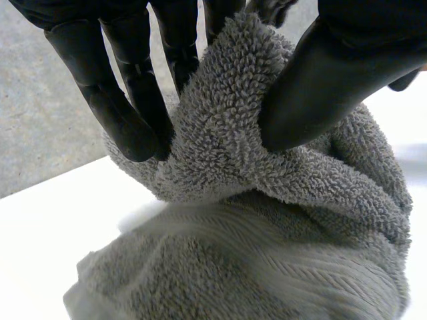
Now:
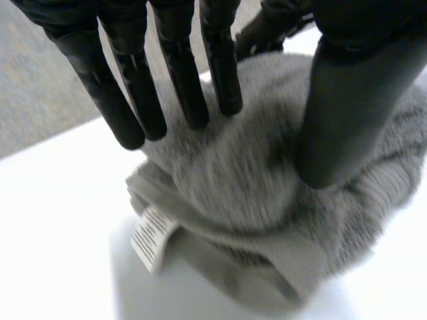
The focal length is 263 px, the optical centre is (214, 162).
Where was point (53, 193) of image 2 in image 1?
out of view
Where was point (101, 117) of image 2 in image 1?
[29, 187]
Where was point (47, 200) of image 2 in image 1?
out of view
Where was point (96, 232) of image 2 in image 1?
out of view
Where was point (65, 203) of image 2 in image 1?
out of view
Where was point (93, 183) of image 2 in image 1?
out of view
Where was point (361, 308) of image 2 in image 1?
out of view
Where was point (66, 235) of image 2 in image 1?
out of view
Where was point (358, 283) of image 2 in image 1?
out of view
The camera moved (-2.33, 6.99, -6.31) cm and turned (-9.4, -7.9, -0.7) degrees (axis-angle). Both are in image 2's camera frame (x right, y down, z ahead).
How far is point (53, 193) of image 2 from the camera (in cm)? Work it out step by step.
Match in image 1: out of view, so can't triangulate
Depth ≈ 42.7 cm
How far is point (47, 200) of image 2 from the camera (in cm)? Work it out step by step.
Match in image 1: out of view, so can't triangulate
Depth ≈ 41.6 cm
